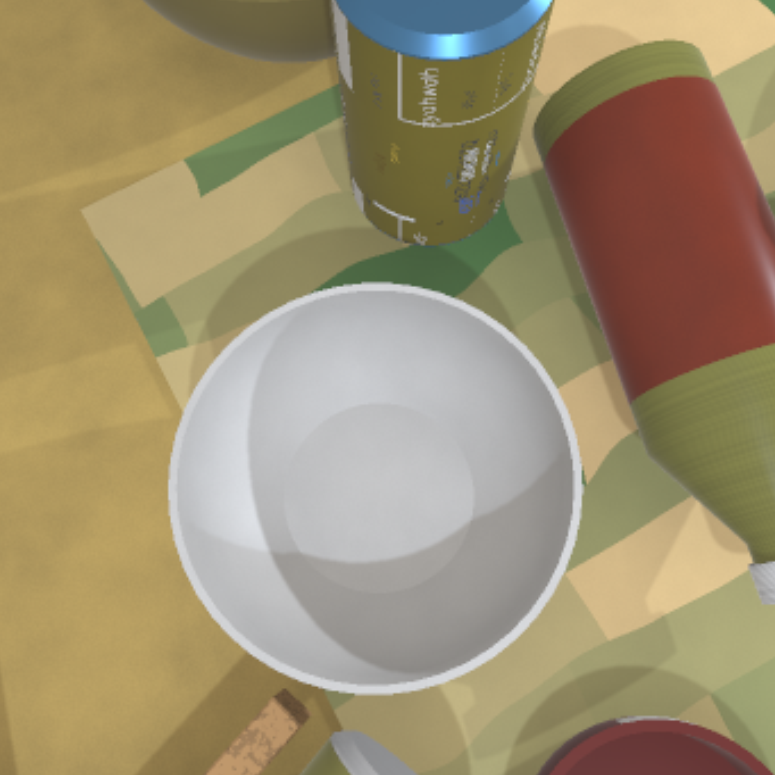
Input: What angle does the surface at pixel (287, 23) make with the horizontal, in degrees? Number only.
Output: 82
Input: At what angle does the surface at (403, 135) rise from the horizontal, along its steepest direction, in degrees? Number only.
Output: 90
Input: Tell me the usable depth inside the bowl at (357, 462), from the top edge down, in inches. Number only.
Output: 2
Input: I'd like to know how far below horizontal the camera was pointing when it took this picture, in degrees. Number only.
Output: 74
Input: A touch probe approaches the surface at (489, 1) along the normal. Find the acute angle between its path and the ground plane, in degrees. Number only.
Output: 90
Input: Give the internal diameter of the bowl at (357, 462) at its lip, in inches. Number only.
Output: 5
